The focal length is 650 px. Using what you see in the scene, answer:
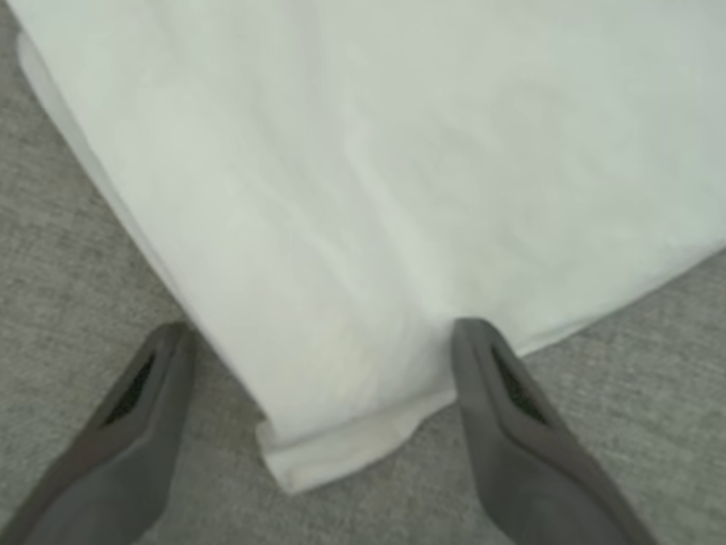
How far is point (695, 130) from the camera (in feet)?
0.339

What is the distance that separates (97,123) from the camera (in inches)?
3.66

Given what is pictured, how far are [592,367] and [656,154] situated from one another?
0.034 metres

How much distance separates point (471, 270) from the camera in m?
0.102

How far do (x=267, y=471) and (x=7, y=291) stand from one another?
0.168ft

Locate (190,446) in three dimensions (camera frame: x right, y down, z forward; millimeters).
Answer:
(-27, 27, 98)

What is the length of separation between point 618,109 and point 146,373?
0.081 meters

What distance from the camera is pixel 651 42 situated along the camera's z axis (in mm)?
104

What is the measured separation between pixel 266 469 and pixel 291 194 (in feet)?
0.138

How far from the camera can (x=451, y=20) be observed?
0.347 ft

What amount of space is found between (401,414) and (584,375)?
30 mm

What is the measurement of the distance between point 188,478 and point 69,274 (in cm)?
3.8

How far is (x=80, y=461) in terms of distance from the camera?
0.075m

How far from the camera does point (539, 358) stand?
105mm

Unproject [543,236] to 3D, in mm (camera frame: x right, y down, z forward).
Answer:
(27, -5, 103)

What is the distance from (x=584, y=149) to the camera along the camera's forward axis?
0.337 ft

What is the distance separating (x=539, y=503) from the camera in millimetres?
77

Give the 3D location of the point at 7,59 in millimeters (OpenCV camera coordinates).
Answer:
(-63, -38, 109)
